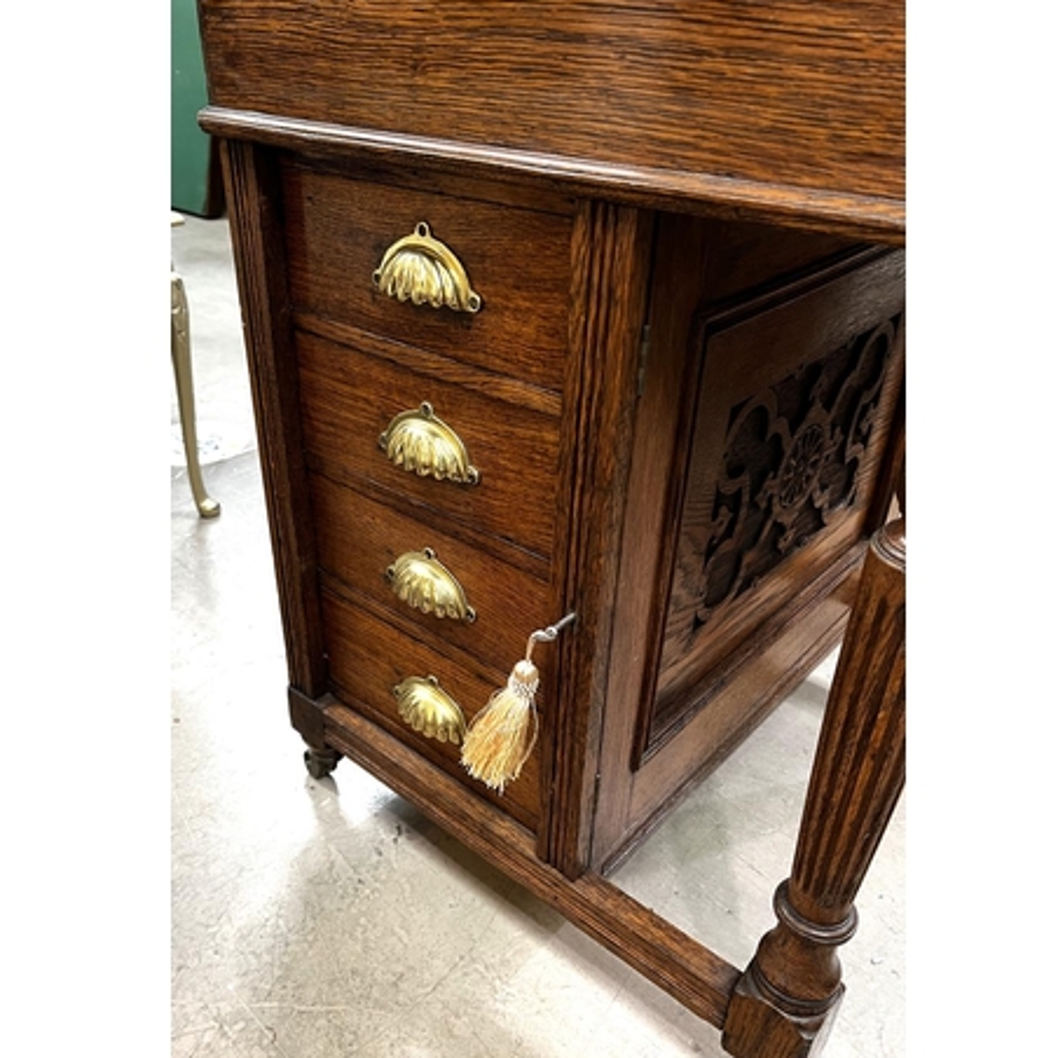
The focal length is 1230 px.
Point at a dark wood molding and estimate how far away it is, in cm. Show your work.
Pixel: (584, 176)
Opposite edges: (197, 120), (900, 225)
Size in the image = √((900 − 197)² + (225 − 120)²) = 711 px
True size ≈ 44.9 cm
Depth = focal length × true size ÷ size in the image = 1230 × 44.9 ÷ 711 = 77.7 cm
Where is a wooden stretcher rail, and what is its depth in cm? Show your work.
Pixel: (544, 881)
Opposite edges: (324, 712), (726, 1002)
Size in the image = √((726 − 324)² + (1002 − 712)²) = 496 px
True size ≈ 45.1 cm
Depth = focal length × true size ÷ size in the image = 1230 × 45.1 ÷ 496 = 111.8 cm
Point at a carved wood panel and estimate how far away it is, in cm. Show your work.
Pixel: (778, 469)
Opposite edges: (637, 764), (853, 258)
Size in the image = √((853 − 637)² + (764 − 258)²) = 550 px
True size ≈ 52.7 cm
Depth = focal length × true size ÷ size in the image = 1230 × 52.7 ÷ 550 = 117.9 cm
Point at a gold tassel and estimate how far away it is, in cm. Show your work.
Pixel: (509, 722)
Opposite edges: (483, 780), (565, 616)
Size in the image = √((565 − 483)² + (780 − 616)²) = 183 px
True size ≈ 15.1 cm
Depth = focal length × true size ÷ size in the image = 1230 × 15.1 ÷ 183 = 101.5 cm
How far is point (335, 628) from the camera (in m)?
1.258
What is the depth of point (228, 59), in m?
0.981
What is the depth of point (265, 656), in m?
1.623
